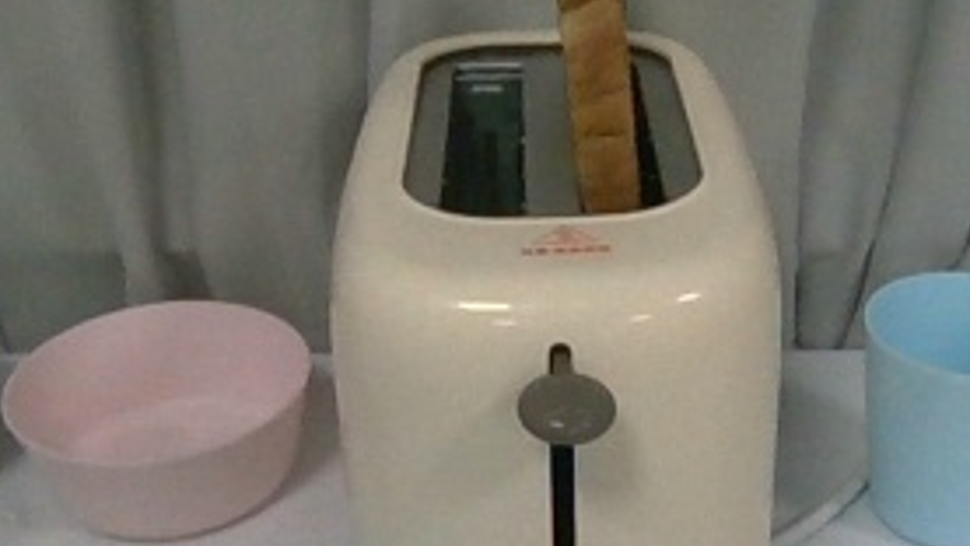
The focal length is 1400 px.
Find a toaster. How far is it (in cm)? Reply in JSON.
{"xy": [558, 372], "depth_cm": 34.4}
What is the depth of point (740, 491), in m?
0.39
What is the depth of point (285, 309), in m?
0.59
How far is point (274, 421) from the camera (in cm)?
50.8
